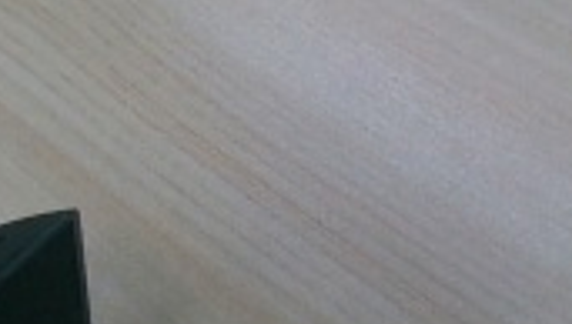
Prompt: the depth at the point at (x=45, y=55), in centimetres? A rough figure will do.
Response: 13 centimetres

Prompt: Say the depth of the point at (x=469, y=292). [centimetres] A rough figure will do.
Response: 10 centimetres

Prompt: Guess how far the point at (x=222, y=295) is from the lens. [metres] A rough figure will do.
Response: 0.10 metres

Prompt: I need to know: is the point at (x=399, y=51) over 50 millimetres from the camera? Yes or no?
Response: yes

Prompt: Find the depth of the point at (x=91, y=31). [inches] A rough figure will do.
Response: 5 inches

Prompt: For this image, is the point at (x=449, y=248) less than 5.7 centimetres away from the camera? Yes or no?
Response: no

